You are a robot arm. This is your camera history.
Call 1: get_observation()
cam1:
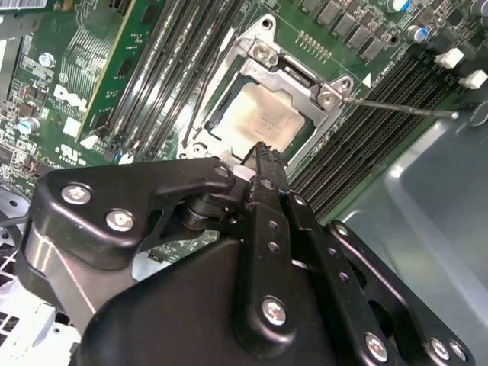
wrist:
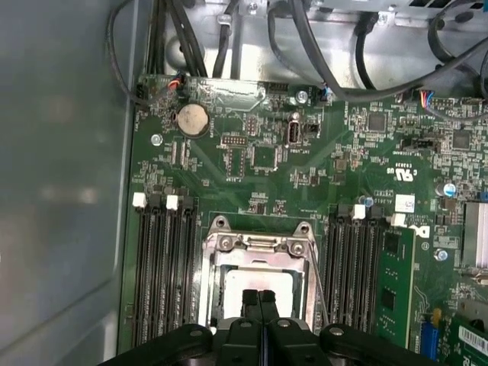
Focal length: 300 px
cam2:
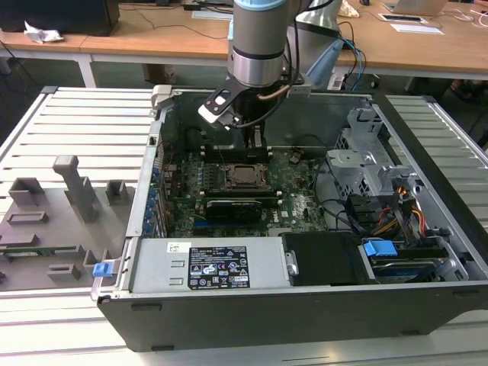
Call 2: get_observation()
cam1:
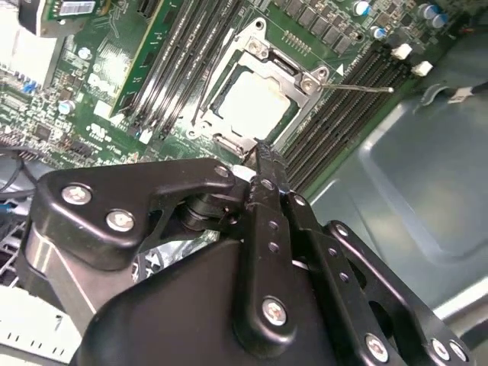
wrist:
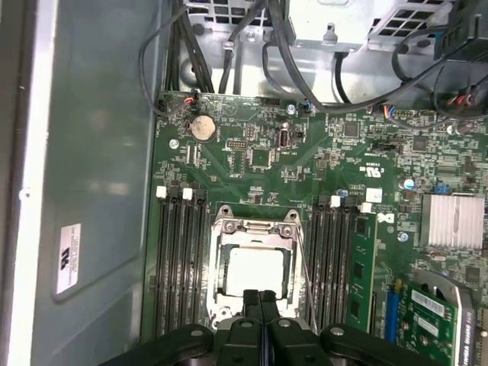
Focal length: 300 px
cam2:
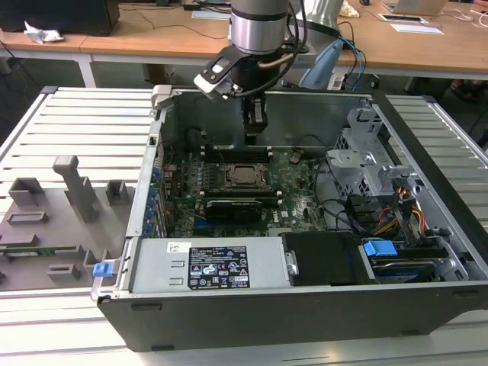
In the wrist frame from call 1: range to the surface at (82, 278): 6.1 inches.
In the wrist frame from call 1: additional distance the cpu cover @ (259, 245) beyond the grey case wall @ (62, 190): 2.5 inches.
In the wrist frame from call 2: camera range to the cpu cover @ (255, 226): 9.6 inches.
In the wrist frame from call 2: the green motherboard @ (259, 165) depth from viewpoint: 9.9 inches.
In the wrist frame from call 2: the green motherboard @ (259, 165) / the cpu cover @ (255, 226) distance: 2.0 inches.
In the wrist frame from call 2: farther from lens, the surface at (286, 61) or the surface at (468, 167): The surface at (468, 167).
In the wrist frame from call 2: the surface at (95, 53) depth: 5.9 inches.
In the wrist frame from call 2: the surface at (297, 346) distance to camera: 3.7 inches.
